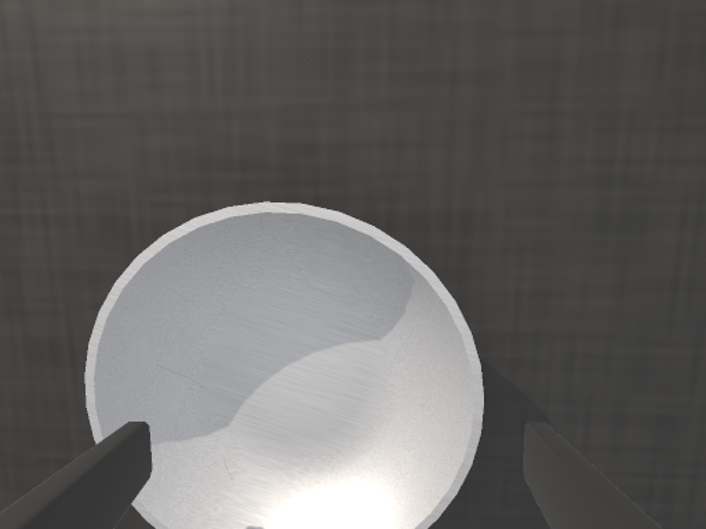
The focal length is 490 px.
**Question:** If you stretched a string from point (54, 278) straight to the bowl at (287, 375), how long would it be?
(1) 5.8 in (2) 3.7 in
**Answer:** (2)

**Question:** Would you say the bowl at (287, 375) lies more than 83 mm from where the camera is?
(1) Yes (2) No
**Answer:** (1)

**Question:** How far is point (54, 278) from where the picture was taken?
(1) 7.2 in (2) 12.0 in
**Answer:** (1)

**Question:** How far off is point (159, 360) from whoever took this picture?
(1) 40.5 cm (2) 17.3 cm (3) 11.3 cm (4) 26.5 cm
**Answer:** (2)

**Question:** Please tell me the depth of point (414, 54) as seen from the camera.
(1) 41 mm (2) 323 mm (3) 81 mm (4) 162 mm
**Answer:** (4)

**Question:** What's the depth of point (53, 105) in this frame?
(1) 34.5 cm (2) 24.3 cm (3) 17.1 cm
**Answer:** (3)

